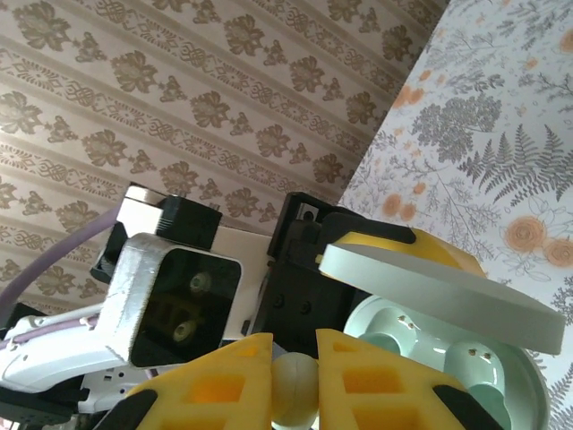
| the surface at (x=460, y=132) distance from lens (centimeters) | 49.6 |
| the surface at (x=243, y=358) camera depth (centimeters) | 7.5 |
| the surface at (x=186, y=195) distance from viewpoint (centimeters) | 68.5 |
| larger camera distance the surface at (x=30, y=343) or the surface at (x=366, y=132) | surface at (x=366, y=132) |
